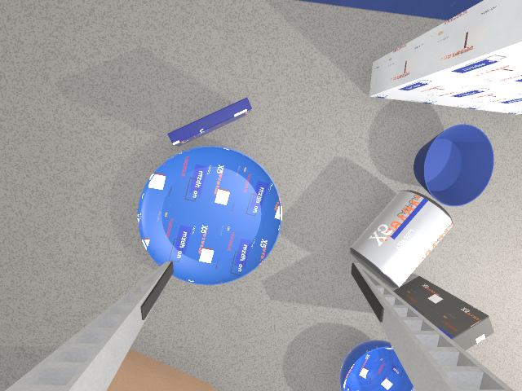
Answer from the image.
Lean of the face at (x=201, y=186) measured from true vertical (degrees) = 90 deg
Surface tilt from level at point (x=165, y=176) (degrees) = 25 deg
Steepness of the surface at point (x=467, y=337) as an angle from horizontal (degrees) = 0 deg
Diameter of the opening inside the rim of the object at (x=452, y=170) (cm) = 10cm
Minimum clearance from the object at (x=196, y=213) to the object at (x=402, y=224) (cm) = 10cm
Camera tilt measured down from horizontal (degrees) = 76 deg
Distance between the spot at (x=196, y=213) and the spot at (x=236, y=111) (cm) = 14cm
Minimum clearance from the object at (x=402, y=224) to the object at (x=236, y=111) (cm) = 21cm
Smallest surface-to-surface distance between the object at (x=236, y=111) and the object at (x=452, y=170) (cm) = 23cm
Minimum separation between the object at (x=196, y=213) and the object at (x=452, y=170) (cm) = 18cm
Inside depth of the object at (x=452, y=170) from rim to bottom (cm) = 3cm
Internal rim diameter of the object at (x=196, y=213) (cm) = 17cm
